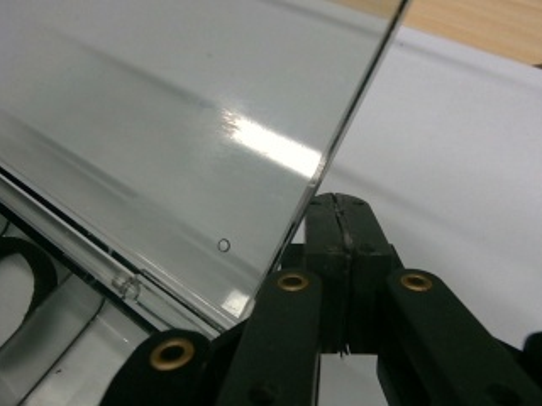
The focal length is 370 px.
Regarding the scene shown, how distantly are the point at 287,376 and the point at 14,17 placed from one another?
0.28 metres

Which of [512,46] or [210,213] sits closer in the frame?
[210,213]

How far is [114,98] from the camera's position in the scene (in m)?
0.19

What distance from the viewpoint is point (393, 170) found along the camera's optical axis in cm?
14.8

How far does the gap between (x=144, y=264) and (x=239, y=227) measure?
3.6cm

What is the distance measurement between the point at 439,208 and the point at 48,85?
20.2cm

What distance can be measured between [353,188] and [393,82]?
0.06 metres

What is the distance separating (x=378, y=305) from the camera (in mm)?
75

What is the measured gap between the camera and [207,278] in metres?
0.14

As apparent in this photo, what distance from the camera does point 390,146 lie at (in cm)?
15.3

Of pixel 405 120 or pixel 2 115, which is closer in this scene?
pixel 405 120

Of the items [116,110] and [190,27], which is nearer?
[116,110]

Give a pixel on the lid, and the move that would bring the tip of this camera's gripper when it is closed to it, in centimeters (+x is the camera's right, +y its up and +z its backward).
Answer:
(154, 144), offset (-7.1, 3.3, -6.0)

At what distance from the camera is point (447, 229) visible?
5.21 inches

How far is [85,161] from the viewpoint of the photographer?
17.2 cm

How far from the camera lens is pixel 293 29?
7.79 inches

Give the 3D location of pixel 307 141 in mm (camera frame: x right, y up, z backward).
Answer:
(16, 27, -161)

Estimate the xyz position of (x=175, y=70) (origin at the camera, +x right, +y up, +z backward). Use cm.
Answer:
(-4.9, 6.9, -19.5)
